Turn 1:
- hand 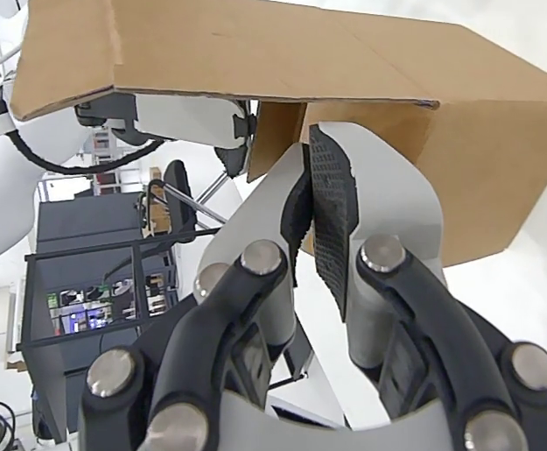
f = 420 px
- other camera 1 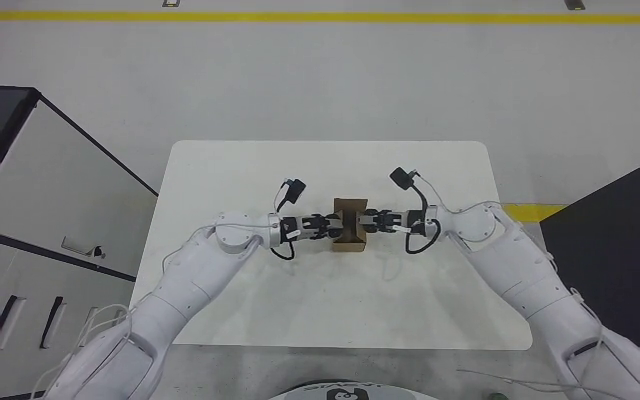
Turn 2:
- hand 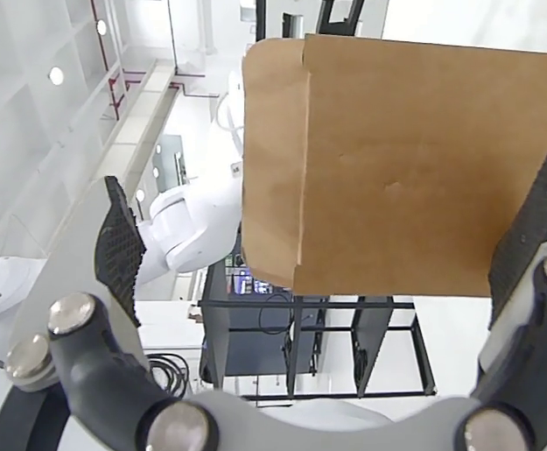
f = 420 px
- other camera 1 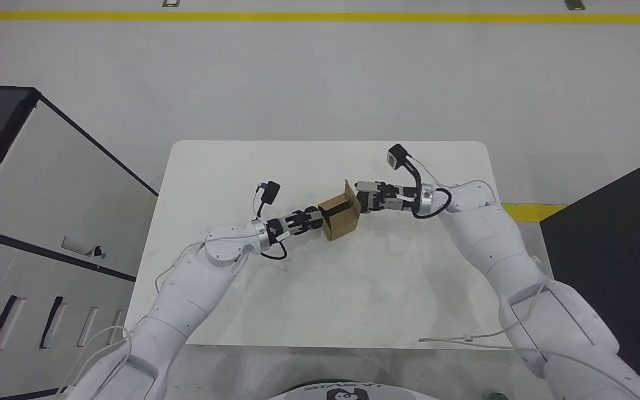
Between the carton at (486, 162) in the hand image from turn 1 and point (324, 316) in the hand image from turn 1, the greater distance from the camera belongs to point (324, 316) in the hand image from turn 1.
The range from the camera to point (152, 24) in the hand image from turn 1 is 11.5 cm.
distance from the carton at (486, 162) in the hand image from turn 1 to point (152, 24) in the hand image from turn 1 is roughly 11.6 cm
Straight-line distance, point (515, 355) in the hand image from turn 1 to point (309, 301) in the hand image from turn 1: 33.5 cm.
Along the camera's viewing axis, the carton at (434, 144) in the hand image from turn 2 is 11.5 cm out.
